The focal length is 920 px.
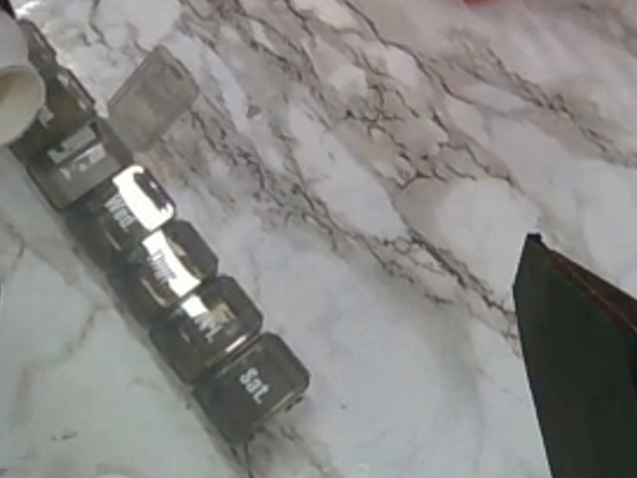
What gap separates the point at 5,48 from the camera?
11.81 inches

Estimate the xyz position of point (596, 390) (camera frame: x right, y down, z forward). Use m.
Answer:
(0.034, 0.018, 0.116)

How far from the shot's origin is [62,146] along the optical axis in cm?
37.3

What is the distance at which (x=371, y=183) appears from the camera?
403 millimetres

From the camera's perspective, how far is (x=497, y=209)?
1.330 ft

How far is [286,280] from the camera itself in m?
0.388

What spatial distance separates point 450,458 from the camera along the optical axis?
37.3 centimetres

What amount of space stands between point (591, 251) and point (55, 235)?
0.753 feet

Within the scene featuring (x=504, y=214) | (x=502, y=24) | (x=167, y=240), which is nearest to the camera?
(x=167, y=240)

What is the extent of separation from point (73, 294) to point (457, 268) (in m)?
0.161

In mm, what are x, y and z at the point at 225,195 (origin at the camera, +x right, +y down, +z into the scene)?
(-40, -19, 396)

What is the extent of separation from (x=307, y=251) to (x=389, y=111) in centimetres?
7.6

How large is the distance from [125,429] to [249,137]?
0.134 metres

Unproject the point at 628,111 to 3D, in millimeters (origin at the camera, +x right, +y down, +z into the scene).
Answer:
(143, -59, 425)

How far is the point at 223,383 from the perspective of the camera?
0.350m

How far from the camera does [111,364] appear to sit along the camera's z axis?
14.62 inches

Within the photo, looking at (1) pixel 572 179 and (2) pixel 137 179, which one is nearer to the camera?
(2) pixel 137 179

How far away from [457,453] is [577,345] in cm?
26.2

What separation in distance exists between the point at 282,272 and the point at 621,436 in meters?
0.285

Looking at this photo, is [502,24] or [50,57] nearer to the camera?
[50,57]

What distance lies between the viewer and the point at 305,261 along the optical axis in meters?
0.391

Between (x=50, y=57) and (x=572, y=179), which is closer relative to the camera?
(x=50, y=57)

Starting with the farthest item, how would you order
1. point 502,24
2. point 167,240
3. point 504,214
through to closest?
point 502,24 → point 504,214 → point 167,240
